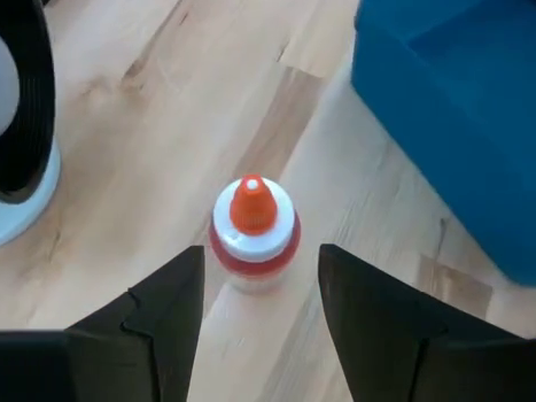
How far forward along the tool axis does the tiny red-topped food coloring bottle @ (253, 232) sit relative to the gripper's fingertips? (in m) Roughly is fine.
Depth-wise, along the approach, the tiny red-topped food coloring bottle @ (253, 232) lies in front of the fingers by 0.01 metres.
